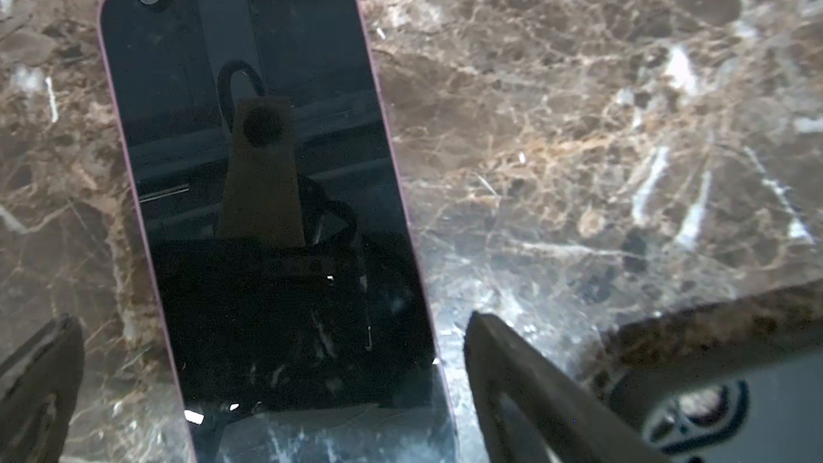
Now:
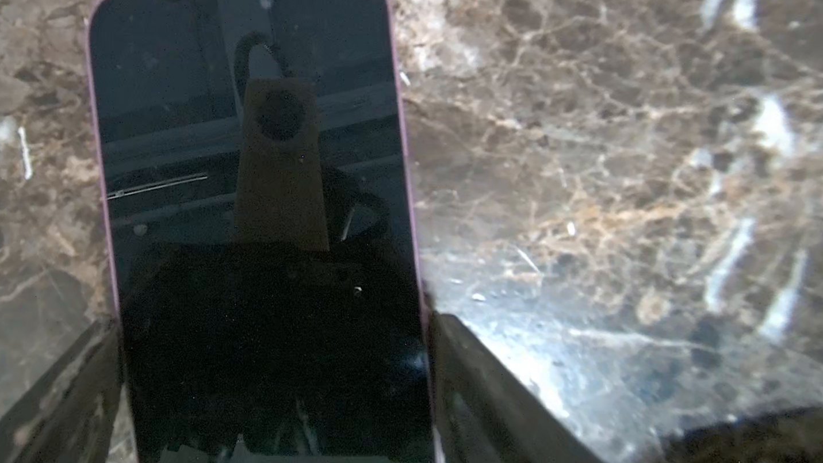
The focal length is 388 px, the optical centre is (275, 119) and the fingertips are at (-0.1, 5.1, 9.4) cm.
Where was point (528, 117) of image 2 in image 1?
[484, 64]
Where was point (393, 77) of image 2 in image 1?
[363, 39]
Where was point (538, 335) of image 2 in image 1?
[497, 248]
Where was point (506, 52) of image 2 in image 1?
[464, 10]
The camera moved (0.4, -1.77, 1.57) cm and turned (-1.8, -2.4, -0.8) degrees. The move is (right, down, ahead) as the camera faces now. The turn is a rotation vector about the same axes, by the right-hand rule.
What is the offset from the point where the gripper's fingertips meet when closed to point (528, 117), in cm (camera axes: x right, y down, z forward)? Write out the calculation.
Match in image 1: (484, 64)
Lens distortion: small, but non-square pixels can throw off triangulation
Depth by eye ~ 9.9 cm
Right of the camera = (x - centre x) * depth / focal length = (528 - 275) * 9.9 / 388 = 6.5 cm
Down from the camera = (y - centre y) * depth / focal length = (117 - 119) * 9.9 / 388 = -0.1 cm
Offset = (right, down, depth) - fingertips = (6.5, -0.1, 9.9) - (-0.1, 5.1, 9.4) = (6.6, -5.2, 0.5) cm
Between the fingers? no
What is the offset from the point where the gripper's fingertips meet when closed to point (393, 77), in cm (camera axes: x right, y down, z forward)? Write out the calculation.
Match in image 1: (363, 39)
Lens distortion: small, but non-square pixels can throw off triangulation
Depth by eye ~ 9.7 cm
Right of the camera = (x - centre x) * depth / focal length = (393 - 275) * 9.7 / 388 = 2.9 cm
Down from the camera = (y - centre y) * depth / focal length = (77 - 119) * 9.7 / 388 = -1.1 cm
Offset = (right, down, depth) - fingertips = (2.9, -1.1, 9.7) - (-0.1, 5.1, 9.4) = (3.0, -6.2, 0.3) cm
Between the fingers? no
